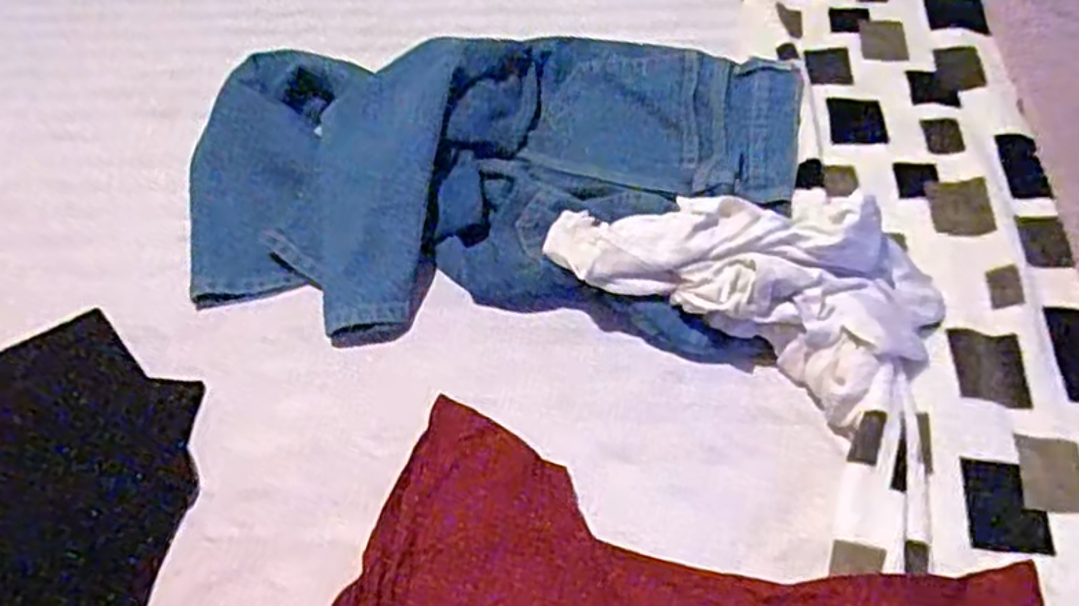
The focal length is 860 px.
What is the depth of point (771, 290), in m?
0.590
